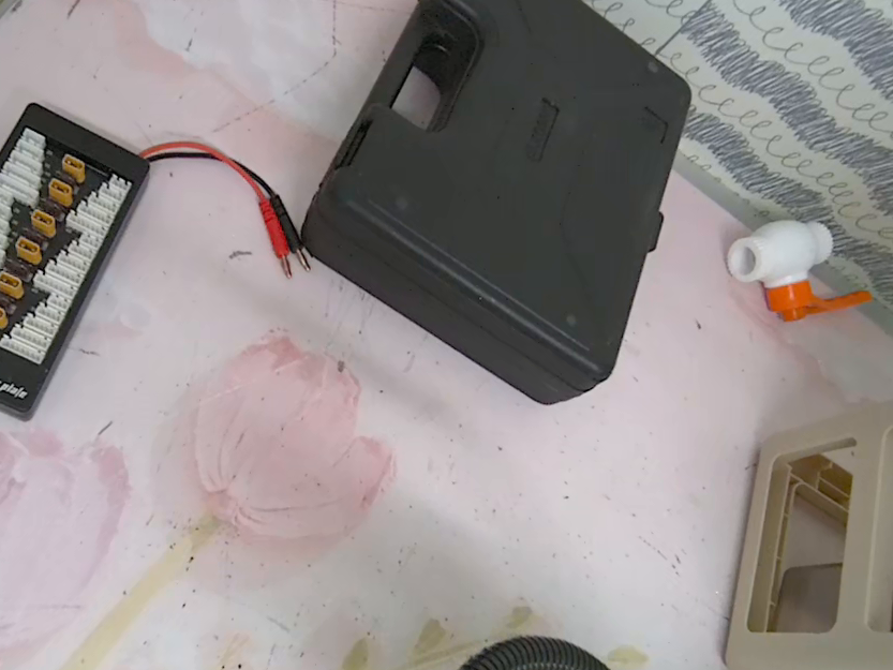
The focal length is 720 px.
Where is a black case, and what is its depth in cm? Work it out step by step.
Location: (494, 217)
Edges: (372, 90), (654, 240)
Size in the image = √((654 − 372)² + (240 − 90)²) = 319 px
Actual size ≈ 18.7 cm
Depth = focal length × actual size ÷ size in the image = 720 × 18.7 ÷ 319 = 42.2 cm
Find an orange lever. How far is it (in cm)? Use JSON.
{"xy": [794, 301], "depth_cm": 52.7}
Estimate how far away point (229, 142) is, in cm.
42.6
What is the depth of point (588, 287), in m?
0.40
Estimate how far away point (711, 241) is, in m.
0.54
